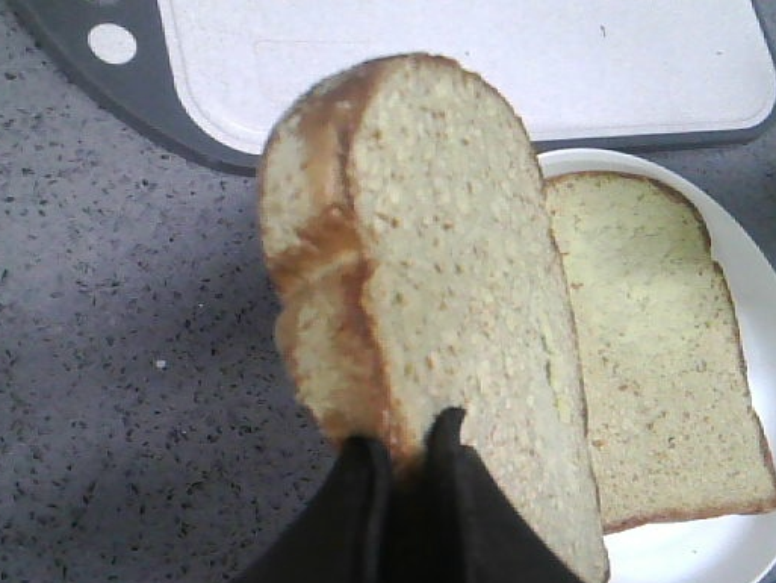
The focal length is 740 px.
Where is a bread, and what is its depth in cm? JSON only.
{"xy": [679, 452], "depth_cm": 28.7}
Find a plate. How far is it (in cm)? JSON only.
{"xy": [676, 573], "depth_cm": 28.1}
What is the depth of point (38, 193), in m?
0.239
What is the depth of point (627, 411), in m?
0.281
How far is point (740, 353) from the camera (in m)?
0.306
